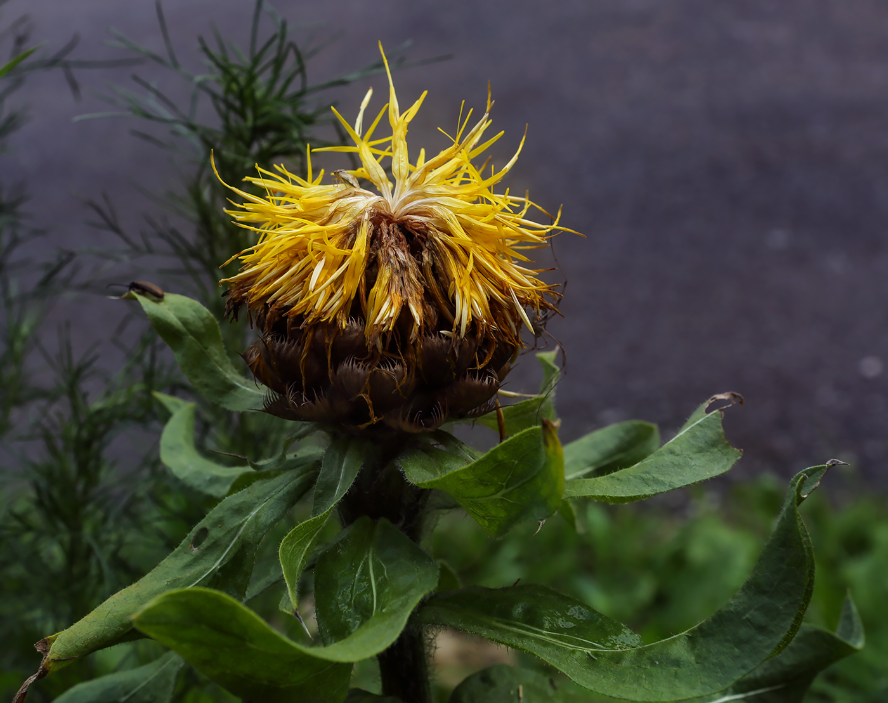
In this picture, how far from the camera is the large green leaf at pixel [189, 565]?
roughly 173 mm
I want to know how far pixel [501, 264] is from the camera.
roughly 180 mm
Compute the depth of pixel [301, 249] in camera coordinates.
roughly 177 mm
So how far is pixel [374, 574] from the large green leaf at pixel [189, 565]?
roughly 34 mm
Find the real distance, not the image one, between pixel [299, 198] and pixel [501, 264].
roughly 39 mm
